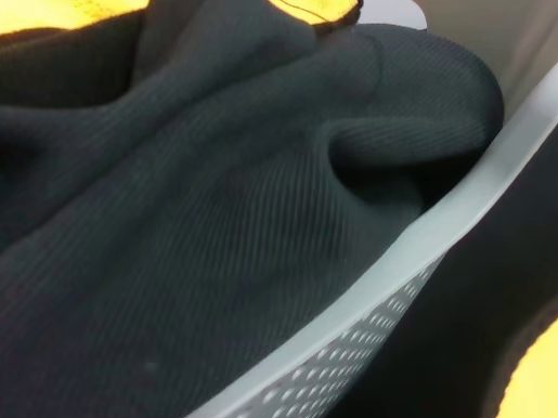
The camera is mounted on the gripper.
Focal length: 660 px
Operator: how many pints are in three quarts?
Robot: six pints
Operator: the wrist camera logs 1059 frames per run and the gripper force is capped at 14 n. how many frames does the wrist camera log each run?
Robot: it logs 1059 frames per run.
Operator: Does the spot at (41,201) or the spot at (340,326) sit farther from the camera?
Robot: spot at (340,326)
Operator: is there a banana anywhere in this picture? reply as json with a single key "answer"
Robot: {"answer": "no"}
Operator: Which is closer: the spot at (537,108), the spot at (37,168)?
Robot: spot at (37,168)
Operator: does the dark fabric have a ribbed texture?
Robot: yes, it's ribbed
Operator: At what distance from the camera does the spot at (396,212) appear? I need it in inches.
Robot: 6.2
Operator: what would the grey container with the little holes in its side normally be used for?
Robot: holding or carrying things like laundry
